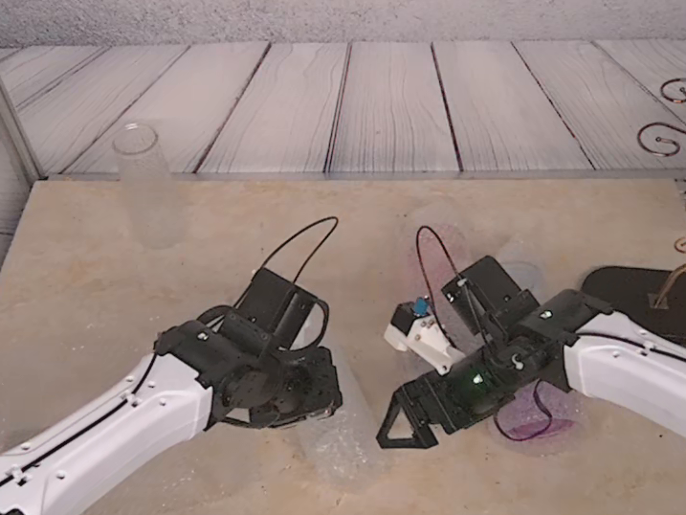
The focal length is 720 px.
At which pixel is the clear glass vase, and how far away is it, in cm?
(152, 195), 118.8 cm
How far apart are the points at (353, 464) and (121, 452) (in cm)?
46.2
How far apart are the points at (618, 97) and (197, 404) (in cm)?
89.1
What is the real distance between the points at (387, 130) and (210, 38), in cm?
32.3
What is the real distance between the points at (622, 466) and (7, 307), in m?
0.883
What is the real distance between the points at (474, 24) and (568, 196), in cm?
34.3
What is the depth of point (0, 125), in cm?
115.2
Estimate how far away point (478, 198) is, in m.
1.223
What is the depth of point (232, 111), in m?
1.174
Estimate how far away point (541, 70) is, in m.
1.124
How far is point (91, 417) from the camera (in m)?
0.510
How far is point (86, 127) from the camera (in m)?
1.201
